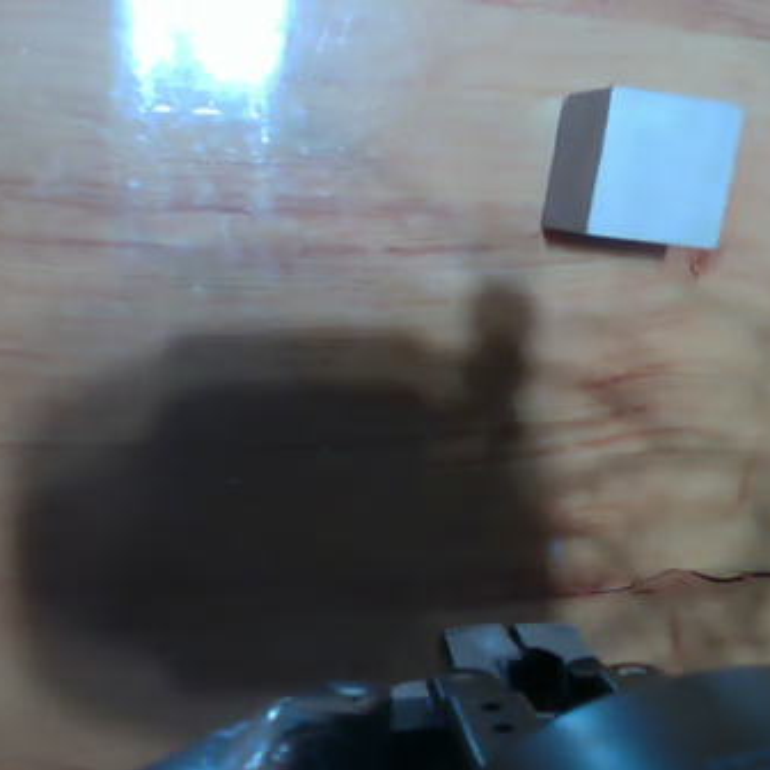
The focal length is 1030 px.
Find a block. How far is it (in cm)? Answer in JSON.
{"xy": [645, 140], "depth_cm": 35.9}
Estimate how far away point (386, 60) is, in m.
0.39
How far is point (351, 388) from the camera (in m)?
0.42
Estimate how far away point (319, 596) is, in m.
0.44
